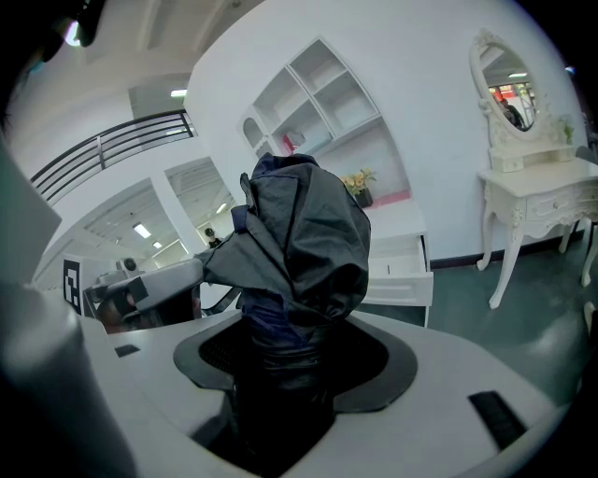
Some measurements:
Input: Give the depth of the umbrella at pixel (304, 238) relative to the camera. Use a full sentence.
Output: In this image, the depth of the umbrella at pixel (304, 238) is roughly 81 millimeters.
Input: Is it the surface at (392, 292) or the surface at (382, 260) that's farther from the camera? Use a full sentence.
Output: Between the surface at (382, 260) and the surface at (392, 292), the one that lies farther from the camera is the surface at (382, 260).
Input: what is distance of the surface at (419, 200) to the camera
Use a full sentence.
Output: The depth of the surface at (419, 200) is 663 millimeters.
Input: How far is it from the umbrella at pixel (304, 238) over to the surface at (362, 203)? Use a full sentence.
Output: The distance separating the umbrella at pixel (304, 238) and the surface at (362, 203) is roughly 999 millimeters.
Input: How far are the surface at (348, 150) and the surface at (177, 189) from each other? Use a full sentence.
Output: The actual distance between the surface at (348, 150) and the surface at (177, 189) is close to 3079 millimeters.
Input: How much farther into the scene does the surface at (177, 189) lie than the surface at (348, 150)? Use a full sentence.
Output: Depth-wise, the surface at (177, 189) exceeds the surface at (348, 150) by 1315 millimeters.
